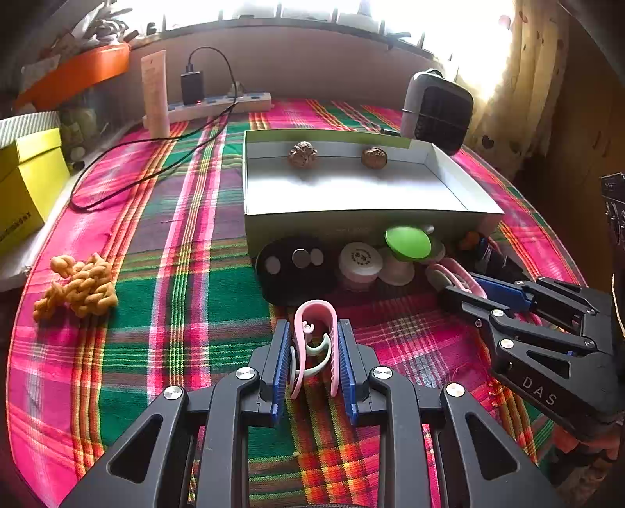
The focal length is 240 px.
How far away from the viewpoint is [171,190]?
19.8 cm

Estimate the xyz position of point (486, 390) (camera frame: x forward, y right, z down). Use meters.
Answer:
(0.110, 0.113, 0.081)

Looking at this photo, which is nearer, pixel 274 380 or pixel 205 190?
pixel 274 380

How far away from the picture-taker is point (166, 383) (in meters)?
0.100

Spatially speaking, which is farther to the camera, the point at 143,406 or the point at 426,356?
the point at 426,356

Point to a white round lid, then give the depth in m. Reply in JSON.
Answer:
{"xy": [359, 259], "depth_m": 0.142}

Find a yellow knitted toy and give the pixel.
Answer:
(78, 285)

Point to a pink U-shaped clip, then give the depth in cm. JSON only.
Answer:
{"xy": [316, 312], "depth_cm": 12.2}

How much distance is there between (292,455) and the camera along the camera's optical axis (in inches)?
3.44

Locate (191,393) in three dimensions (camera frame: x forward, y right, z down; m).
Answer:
(0.068, -0.042, 0.045)

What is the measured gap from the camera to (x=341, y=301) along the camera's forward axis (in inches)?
5.68

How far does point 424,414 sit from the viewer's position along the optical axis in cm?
6.2

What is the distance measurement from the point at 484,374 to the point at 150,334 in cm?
21.2

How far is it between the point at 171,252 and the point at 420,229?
175 millimetres

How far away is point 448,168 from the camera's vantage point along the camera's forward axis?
9.77 inches

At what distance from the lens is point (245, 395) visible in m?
0.071

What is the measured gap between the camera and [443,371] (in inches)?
4.71

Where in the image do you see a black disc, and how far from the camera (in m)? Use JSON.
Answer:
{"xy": [295, 265], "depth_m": 0.133}

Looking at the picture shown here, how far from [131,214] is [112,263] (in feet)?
0.191

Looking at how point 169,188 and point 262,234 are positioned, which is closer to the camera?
point 262,234

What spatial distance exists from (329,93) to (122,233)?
22.87 inches
